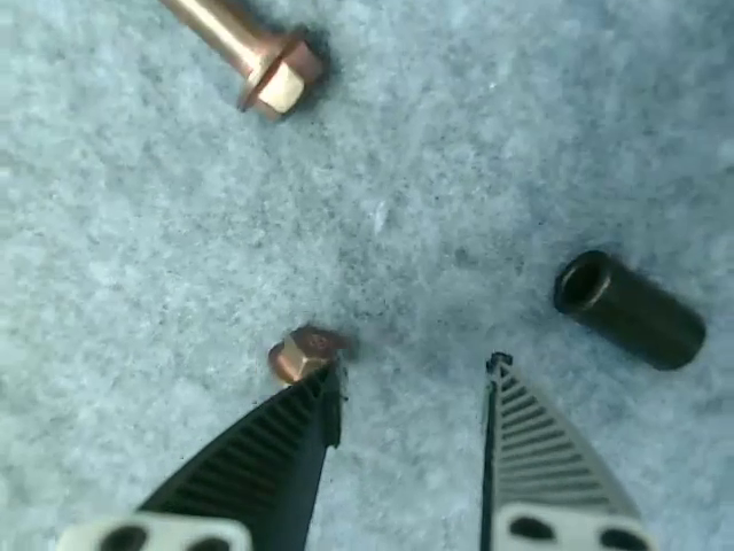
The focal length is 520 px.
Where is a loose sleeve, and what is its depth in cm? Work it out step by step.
Pixel: (627, 308)
Endpoints: (562, 270), (699, 351)
Size in pixels = √((699 − 562)² + (351 − 270)²) = 159 px
Actual size ≈ 4.0 cm
Depth = focal length × actual size ÷ size in pixels = 520 × 4.0 ÷ 159 = 13.1 cm
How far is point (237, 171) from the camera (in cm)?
12.1
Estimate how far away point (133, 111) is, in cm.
11.5
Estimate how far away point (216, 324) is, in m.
0.137
